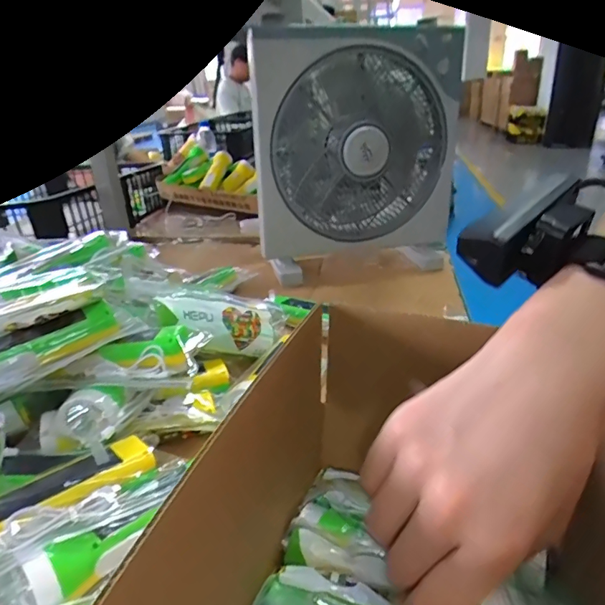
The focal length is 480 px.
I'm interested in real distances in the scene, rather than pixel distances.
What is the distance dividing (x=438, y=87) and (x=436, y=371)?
610mm

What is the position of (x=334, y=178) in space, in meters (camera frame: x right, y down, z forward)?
(0.054, -0.209, 0.814)

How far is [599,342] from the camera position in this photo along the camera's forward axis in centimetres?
21.6

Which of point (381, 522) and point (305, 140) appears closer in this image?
point (381, 522)

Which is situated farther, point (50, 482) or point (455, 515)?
point (50, 482)

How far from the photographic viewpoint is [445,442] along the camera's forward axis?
20.5cm

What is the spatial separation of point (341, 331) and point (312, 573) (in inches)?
5.99

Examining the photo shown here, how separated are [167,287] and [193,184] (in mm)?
805

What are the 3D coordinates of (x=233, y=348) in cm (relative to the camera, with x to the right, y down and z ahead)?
(-8.4, 5.6, 59.0)

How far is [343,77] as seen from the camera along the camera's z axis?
32.08 inches

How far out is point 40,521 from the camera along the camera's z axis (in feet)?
1.119

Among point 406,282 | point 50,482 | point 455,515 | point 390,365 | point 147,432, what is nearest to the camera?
point 455,515

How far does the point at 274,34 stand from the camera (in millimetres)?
732

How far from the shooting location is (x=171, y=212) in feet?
4.193

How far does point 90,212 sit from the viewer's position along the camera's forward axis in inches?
42.84

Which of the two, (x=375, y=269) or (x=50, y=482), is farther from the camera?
(x=375, y=269)

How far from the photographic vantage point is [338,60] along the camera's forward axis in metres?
0.810

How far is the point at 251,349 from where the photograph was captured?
606 mm

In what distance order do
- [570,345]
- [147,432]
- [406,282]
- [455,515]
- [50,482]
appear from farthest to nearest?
[406,282], [147,432], [50,482], [570,345], [455,515]

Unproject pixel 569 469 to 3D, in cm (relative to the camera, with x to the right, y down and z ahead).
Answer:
(11.0, 6.9, 19.9)

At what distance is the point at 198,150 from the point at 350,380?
119.3cm

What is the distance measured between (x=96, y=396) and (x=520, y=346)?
369 millimetres
